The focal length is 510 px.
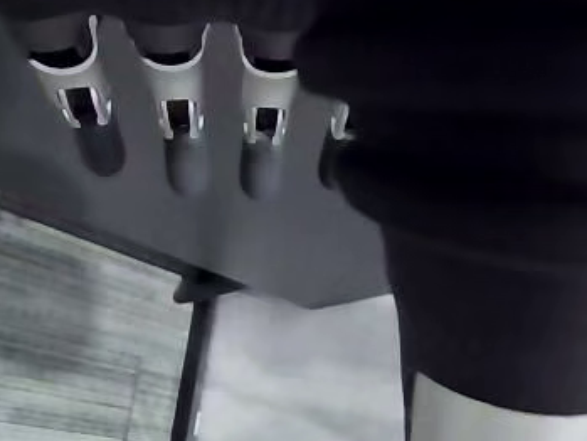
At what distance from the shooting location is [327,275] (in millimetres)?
516

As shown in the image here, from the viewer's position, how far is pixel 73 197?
0.419m

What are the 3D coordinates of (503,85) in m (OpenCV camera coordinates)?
(0.017, -0.011, 0.042)

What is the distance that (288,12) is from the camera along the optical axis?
2.89 inches

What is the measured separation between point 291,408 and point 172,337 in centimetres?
26.5

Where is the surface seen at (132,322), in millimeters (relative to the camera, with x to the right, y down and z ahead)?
(-238, 150, 728)

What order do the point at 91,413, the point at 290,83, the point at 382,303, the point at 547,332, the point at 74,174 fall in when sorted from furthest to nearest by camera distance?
1. the point at 91,413
2. the point at 382,303
3. the point at 74,174
4. the point at 290,83
5. the point at 547,332

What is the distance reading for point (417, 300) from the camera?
1.95 inches

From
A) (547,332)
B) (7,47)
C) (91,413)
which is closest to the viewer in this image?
(547,332)

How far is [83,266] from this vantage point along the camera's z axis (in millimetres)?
701

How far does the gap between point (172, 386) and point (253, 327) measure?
0.172 m

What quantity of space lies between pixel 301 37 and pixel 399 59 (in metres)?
0.017

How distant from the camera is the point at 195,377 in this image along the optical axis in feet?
2.445

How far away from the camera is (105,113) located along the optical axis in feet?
0.494

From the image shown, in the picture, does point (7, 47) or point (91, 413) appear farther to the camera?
point (91, 413)

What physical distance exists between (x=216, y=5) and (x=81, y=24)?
54 millimetres

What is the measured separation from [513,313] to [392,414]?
0.486 m

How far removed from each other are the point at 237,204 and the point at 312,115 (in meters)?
0.133

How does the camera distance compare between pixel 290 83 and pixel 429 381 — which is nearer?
pixel 429 381

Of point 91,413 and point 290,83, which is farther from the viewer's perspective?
point 91,413

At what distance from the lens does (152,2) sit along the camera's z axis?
0.080 meters

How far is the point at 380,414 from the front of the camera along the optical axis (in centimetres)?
49.1

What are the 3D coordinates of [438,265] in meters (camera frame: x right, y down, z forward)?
(0.013, 0.004, 0.046)
